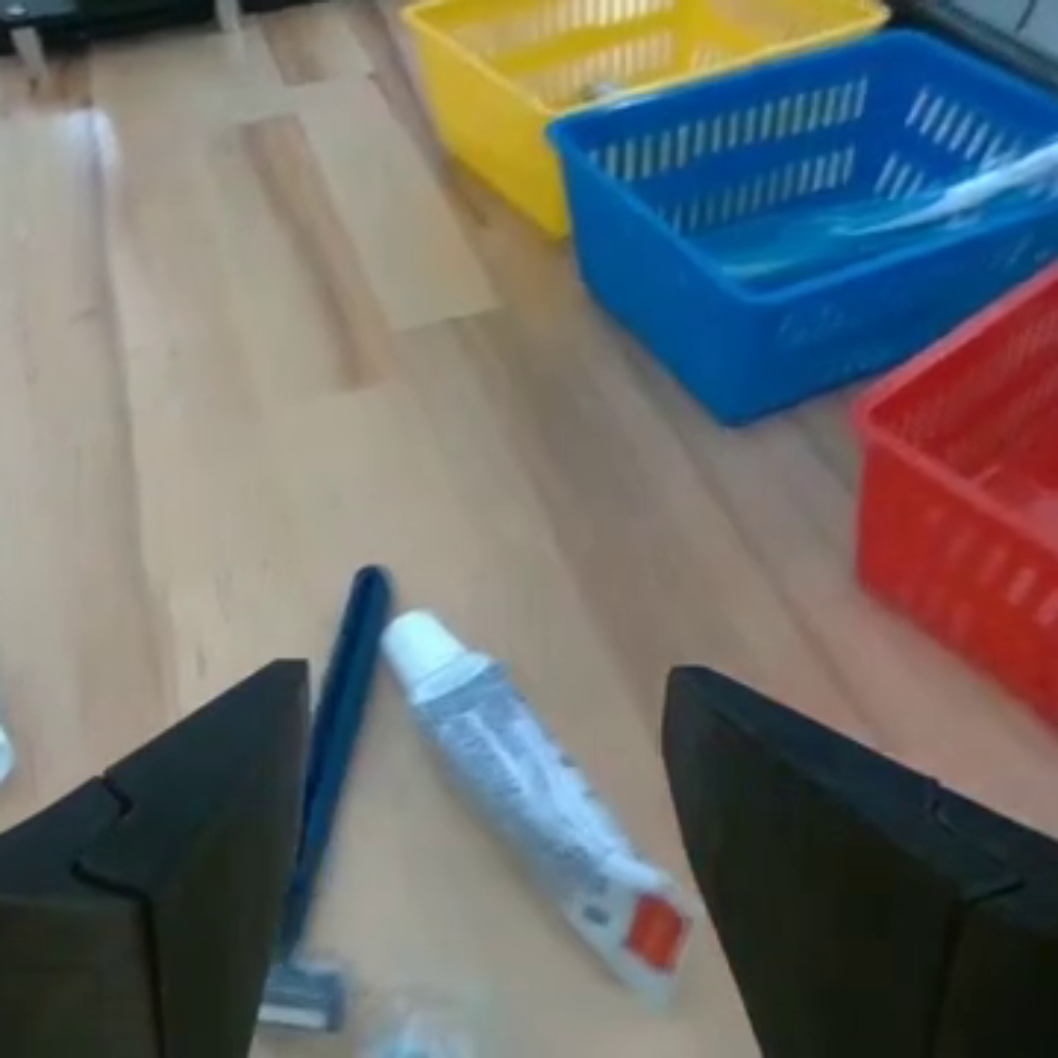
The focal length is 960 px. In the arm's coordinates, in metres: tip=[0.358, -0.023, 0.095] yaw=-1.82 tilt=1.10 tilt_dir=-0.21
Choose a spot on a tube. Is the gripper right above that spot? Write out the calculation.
Tube: pixel (630, 912)
Where the gripper would land: (507, 997)
Gap right in the picture ~ 0.024 m
Gap up in the picture ~ 0.008 m
Picture right, in the arm's axes = (cos(yaw), sin(yaw)) = (cos(-1.82), sin(-1.82)) = (-0.247, -0.969)
Picture up, in the arm's axes = (-sin(yaw), cos(yaw)) = (0.969, -0.247)
Move = gap right * picture right + gap up * picture up = 0.024 * (-0.247, -0.969) + 0.008 * (0.969, -0.247) = (0.002, -0.025) m
Target = tip + move = (0.358, -0.023) + (0.002, -0.025) = (0.360, -0.048) m
Distance to move = sqrt(0.002**2 + (-0.025)**2) = 0.025 m
Lined up (within 0.02 m)? 0.025 >= 0.02, so no
